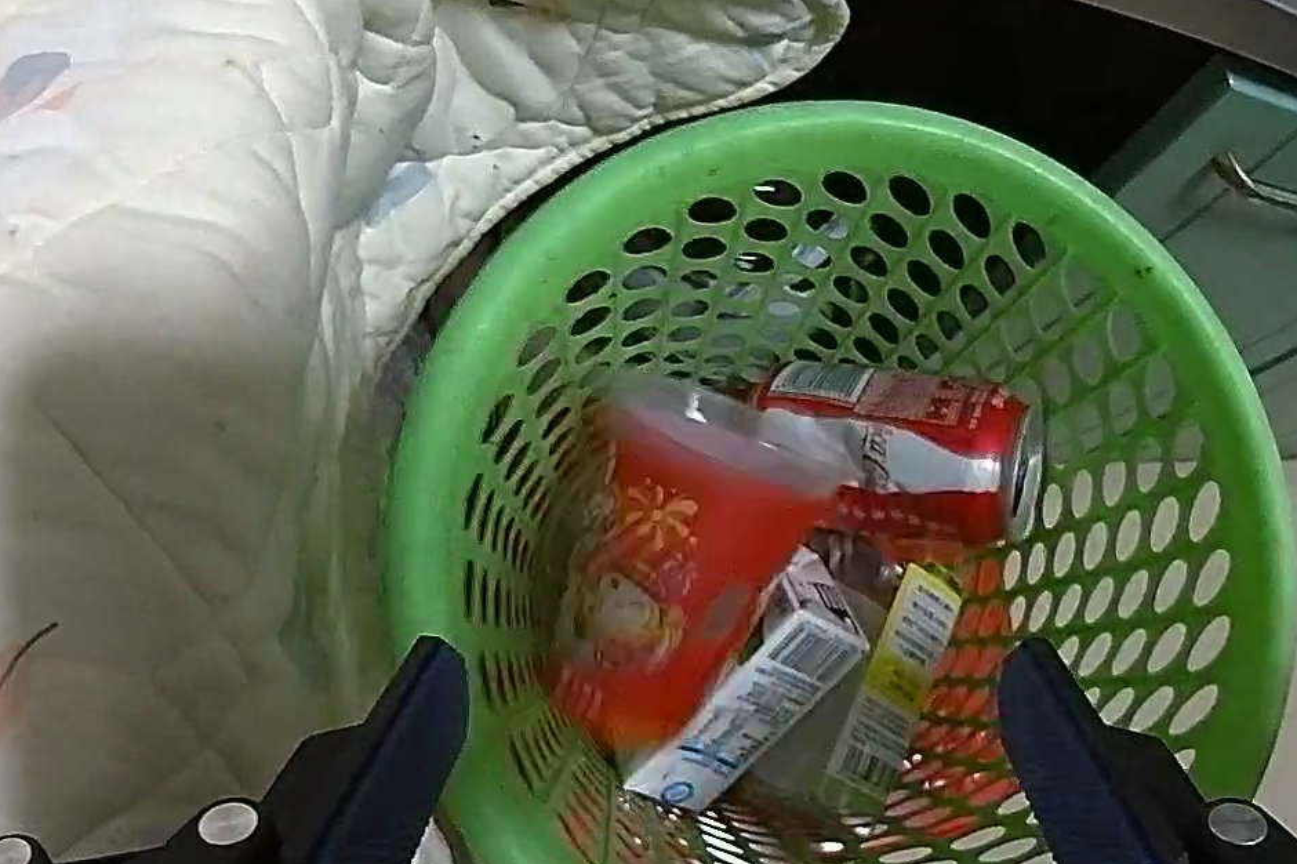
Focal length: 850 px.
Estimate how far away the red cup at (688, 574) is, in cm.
28.3
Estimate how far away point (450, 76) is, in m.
0.274
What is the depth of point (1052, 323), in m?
0.300
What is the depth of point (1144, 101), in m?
0.334
